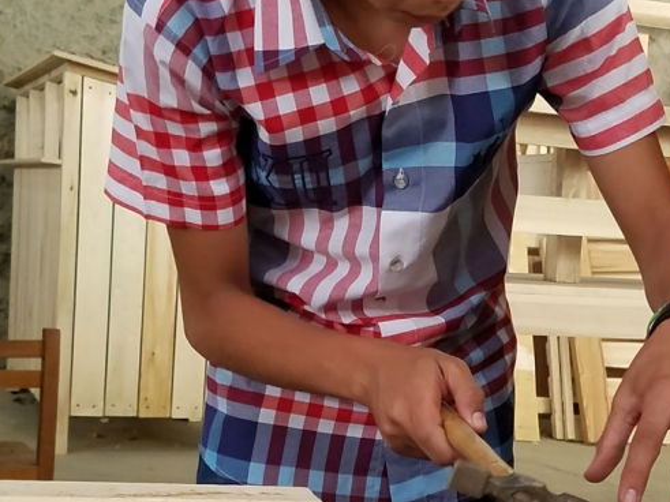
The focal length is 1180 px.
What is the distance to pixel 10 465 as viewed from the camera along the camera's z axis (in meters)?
3.03

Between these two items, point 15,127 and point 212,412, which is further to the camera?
point 15,127

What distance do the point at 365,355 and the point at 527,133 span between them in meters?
2.39

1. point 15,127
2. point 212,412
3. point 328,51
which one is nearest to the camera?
point 328,51

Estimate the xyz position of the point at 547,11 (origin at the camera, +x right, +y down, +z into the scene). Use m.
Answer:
(0.27, -0.30, 1.49)

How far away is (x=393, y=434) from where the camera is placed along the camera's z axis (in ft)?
4.26

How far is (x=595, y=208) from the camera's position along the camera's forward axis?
3616 mm

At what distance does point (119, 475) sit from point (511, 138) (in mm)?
3204

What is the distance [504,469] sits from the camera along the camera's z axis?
120 cm

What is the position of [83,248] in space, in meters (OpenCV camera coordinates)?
(-1.00, 0.00, 4.85)

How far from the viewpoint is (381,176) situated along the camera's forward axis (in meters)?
1.50

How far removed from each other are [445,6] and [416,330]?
1.63 feet

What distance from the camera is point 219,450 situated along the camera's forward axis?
5.56 ft

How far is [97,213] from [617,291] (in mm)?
2121

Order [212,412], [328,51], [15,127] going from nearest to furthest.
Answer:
[328,51], [212,412], [15,127]

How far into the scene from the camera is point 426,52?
1443 mm

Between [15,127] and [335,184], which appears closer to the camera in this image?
[335,184]

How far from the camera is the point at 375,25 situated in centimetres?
145

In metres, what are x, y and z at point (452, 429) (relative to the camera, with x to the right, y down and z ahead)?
(0.13, 0.19, 1.25)

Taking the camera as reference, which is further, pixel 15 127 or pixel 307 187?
pixel 15 127

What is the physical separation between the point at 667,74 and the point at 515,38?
5892 millimetres

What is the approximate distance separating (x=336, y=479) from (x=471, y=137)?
0.50 metres

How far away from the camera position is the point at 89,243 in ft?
15.9
